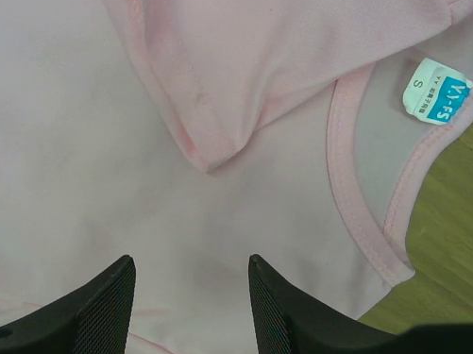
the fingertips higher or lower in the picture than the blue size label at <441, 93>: lower
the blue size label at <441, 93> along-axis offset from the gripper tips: 7.5 centimeters
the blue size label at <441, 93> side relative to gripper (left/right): right
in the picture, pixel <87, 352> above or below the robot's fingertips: below
